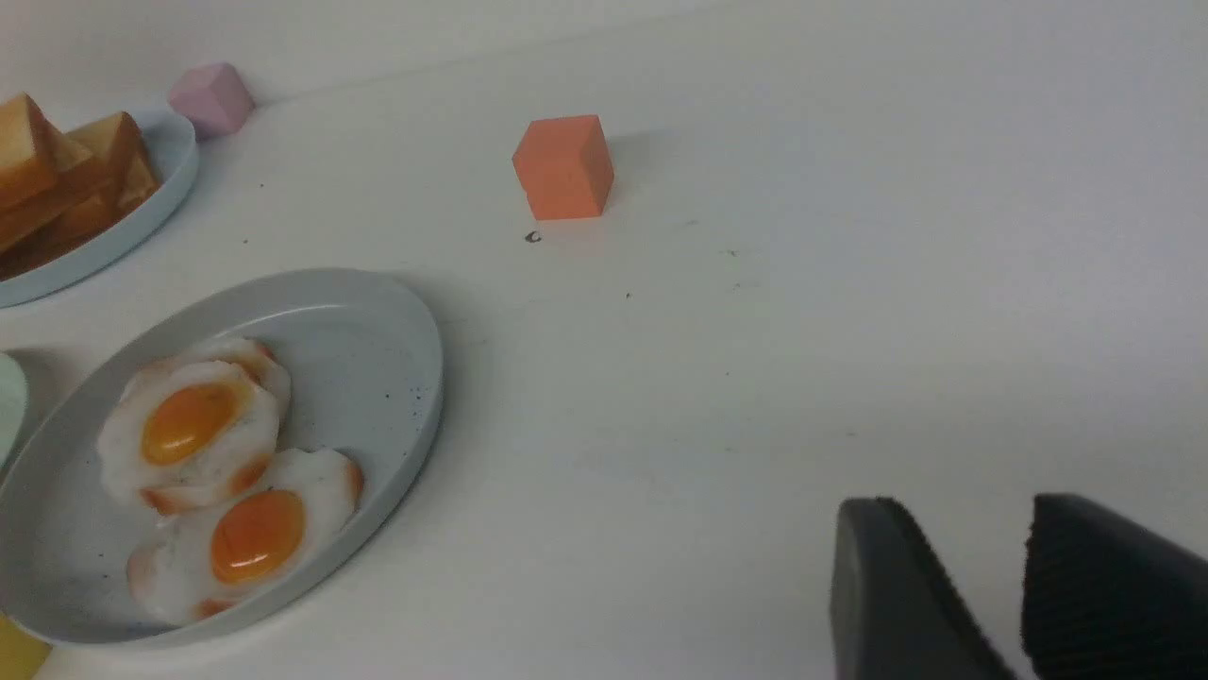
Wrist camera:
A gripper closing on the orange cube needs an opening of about 4.6 centimetres.
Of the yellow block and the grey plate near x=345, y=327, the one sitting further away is the grey plate.
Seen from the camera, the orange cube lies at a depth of 39.4 centimetres.
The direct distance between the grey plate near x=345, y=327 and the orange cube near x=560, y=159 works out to 12.6 centimetres.
